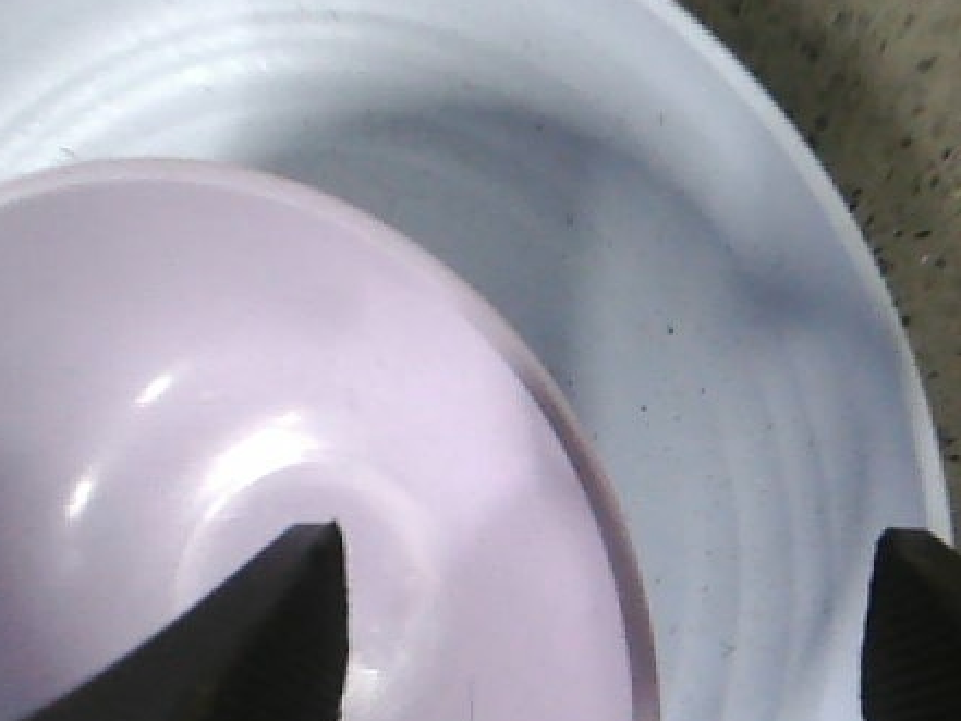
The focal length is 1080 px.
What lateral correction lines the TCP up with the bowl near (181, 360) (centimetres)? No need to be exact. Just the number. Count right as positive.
-7
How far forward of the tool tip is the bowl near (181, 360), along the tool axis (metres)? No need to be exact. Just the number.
0.06
